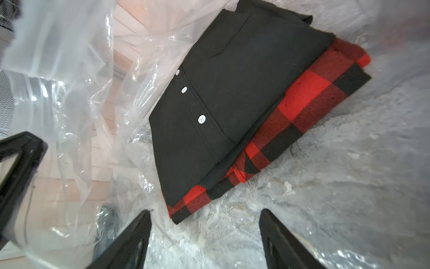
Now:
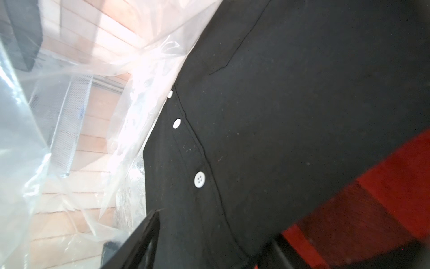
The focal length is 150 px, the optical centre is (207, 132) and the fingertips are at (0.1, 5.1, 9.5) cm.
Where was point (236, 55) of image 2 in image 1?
[227, 46]
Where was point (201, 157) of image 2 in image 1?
[202, 107]
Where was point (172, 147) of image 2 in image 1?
[179, 105]
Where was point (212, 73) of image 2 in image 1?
[212, 57]
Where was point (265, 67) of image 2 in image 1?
[246, 55]
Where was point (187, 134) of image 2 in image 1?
[192, 95]
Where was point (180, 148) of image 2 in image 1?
[187, 103]
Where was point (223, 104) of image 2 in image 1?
[218, 75]
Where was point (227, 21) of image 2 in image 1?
[223, 25]
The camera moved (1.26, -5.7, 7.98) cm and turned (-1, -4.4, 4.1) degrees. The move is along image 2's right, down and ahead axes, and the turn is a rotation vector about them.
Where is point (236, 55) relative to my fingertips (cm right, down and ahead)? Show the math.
Match in image 1: (227, 46)
Lens distortion: small, but non-square pixels can throw off triangulation
Estimated depth: about 12.9 cm
Right of the camera: about 2.5 cm
Down from the camera: about -6.2 cm
From the fingertips = (right, down, depth) - fingertips = (2.5, -6.2, 12.9) - (0.1, 5.1, 9.5) = (2.4, -11.3, 3.4) cm
Is that point where the fingertips would close? no
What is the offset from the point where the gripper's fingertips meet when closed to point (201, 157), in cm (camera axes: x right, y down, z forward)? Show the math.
Match in image 1: (202, 107)
Lens distortion: small, but non-square pixels can throw off triangulation
Estimated depth: about 13.2 cm
Right of the camera: about -0.5 cm
Down from the camera: about 2.0 cm
From the fingertips = (right, down, depth) - fingertips = (-0.5, 2.0, 13.2) - (0.1, 5.1, 9.5) = (-0.6, -3.1, 3.7) cm
Is that point where the fingertips would close? no
